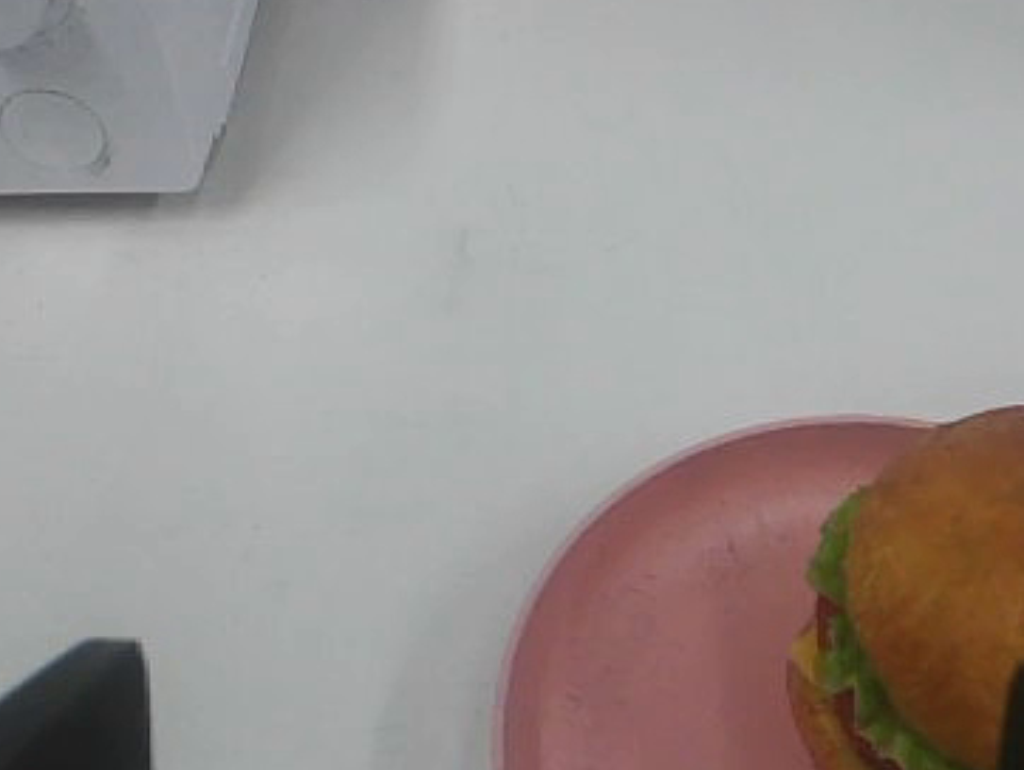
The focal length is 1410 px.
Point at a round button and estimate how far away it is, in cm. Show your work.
Location: (52, 128)
Edges: (1, 130), (103, 130)
Size in the image = 103 - 1 = 102 px
True size ~ 3.5 cm
Depth = focal length * true size / size in the image = 1410 * 3.5 / 102 = 48.4 cm
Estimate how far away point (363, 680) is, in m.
0.396
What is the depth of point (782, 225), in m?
0.519
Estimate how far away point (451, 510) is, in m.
0.435
